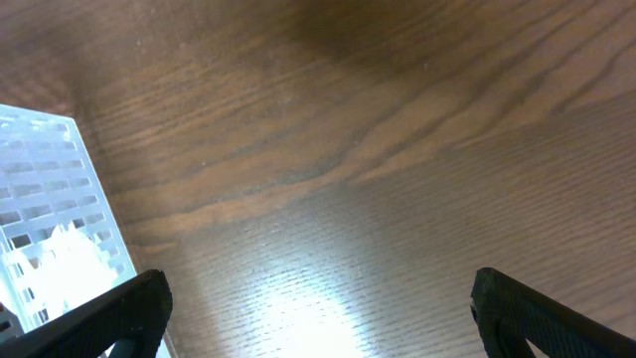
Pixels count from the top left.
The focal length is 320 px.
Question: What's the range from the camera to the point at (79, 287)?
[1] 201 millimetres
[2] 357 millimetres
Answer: [1]

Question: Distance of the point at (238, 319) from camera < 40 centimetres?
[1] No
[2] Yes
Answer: [2]

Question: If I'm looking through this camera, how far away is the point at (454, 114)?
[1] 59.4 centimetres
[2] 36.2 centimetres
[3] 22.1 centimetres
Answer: [3]

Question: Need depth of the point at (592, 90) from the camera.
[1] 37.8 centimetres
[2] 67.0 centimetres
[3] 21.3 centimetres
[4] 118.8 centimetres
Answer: [3]

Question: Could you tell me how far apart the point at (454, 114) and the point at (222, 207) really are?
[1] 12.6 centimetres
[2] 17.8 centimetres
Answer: [2]

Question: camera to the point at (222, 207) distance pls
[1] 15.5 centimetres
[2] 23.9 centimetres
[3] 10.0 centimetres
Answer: [2]

